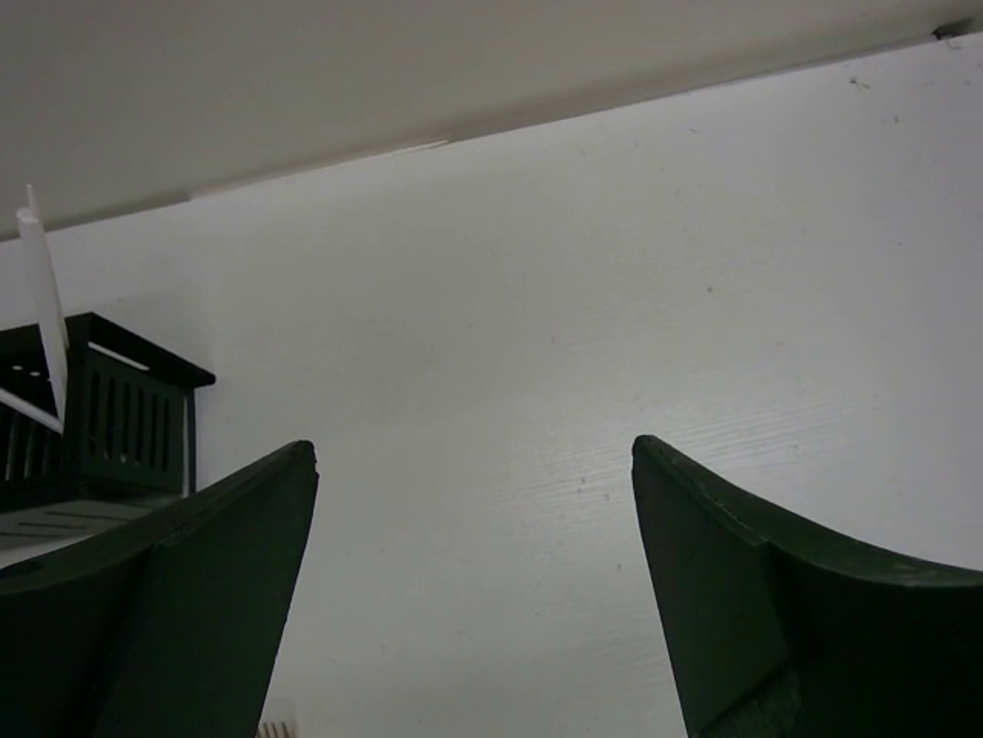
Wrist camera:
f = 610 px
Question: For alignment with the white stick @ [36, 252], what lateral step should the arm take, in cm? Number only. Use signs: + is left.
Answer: +20.8

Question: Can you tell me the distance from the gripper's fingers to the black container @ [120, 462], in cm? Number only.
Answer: 29.7

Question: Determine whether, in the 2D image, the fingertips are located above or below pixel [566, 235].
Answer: below

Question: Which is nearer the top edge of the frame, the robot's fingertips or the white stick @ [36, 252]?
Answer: the white stick @ [36, 252]

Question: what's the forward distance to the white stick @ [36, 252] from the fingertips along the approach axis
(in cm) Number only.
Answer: 14.2

